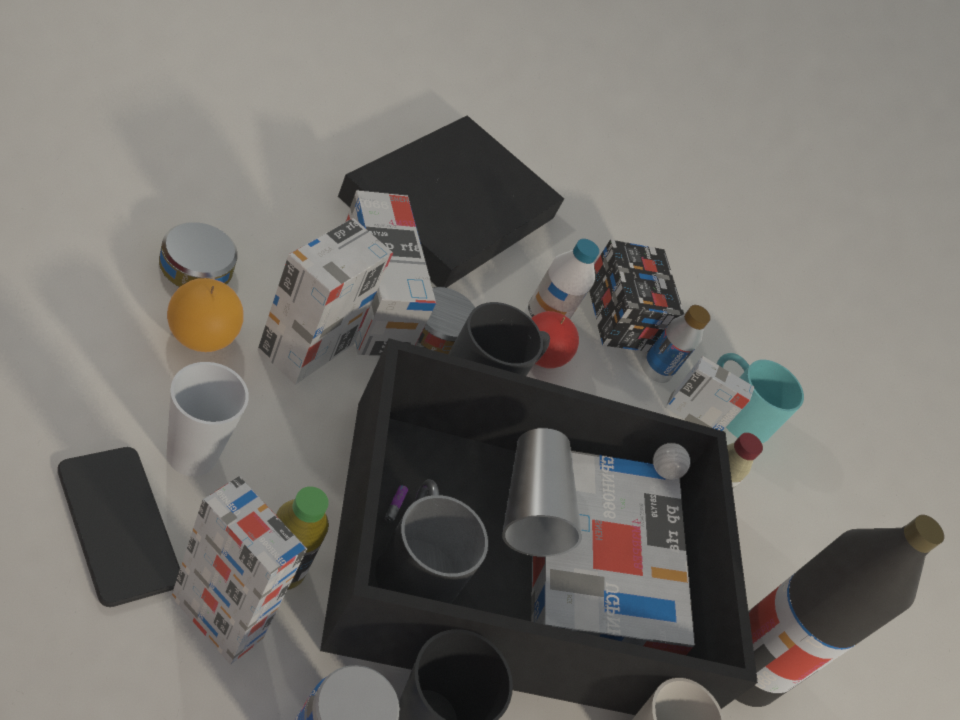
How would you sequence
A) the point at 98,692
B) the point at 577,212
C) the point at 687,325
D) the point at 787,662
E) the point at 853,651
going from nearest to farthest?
1. the point at 98,692
2. the point at 787,662
3. the point at 853,651
4. the point at 687,325
5. the point at 577,212

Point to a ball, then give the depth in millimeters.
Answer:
(671, 461), 1167 millimeters

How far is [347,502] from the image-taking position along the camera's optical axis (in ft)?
3.601

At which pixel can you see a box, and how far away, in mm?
(709, 395), 1343 mm

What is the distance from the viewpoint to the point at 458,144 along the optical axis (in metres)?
1.500

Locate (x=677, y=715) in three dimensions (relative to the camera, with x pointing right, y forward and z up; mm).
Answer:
(194, 1055, -349)

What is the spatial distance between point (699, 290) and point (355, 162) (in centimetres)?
52.5

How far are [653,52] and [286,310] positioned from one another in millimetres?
1073

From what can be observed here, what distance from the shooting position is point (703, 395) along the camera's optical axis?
4.417 feet

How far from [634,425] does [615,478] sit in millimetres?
65

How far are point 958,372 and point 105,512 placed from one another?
1.277 metres

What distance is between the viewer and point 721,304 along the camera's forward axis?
61.33 inches

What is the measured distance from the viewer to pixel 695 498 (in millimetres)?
1222

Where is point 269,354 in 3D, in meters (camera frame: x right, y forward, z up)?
(-0.235, 1.199, 0.006)

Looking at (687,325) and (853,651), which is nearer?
(853,651)

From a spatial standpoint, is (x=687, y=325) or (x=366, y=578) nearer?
(x=366, y=578)

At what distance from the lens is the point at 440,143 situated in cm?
148.7

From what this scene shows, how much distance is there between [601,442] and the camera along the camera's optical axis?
1228mm

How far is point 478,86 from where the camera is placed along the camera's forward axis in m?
1.677
